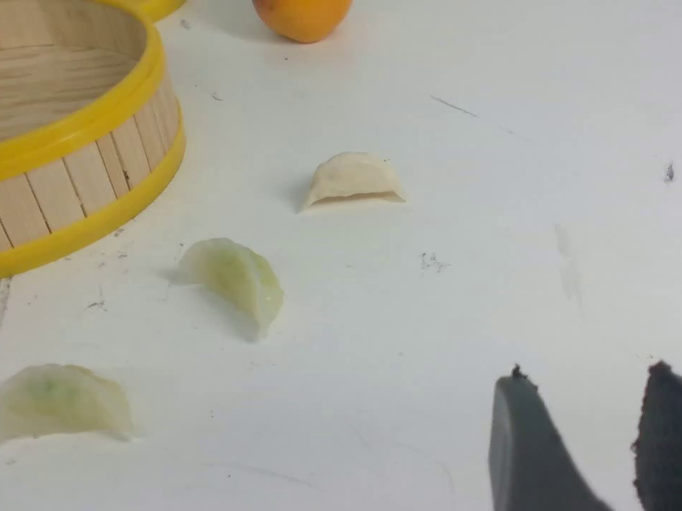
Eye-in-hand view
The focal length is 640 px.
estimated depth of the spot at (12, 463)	245 millimeters
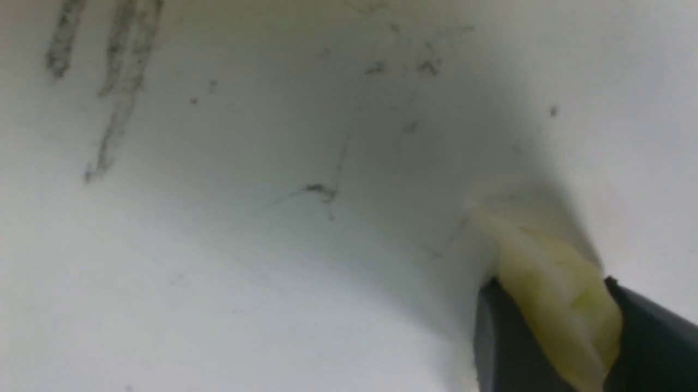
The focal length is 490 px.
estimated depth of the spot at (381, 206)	117 millimeters
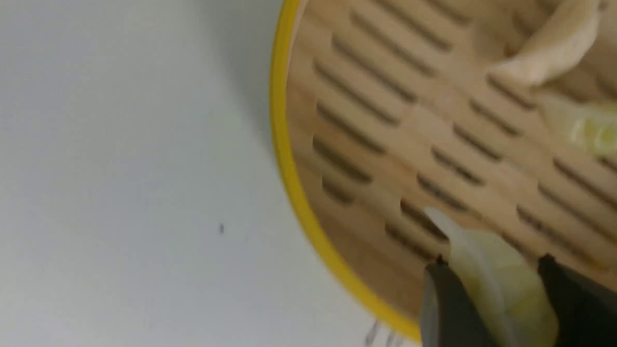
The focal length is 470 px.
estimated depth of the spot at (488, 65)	239 millimeters
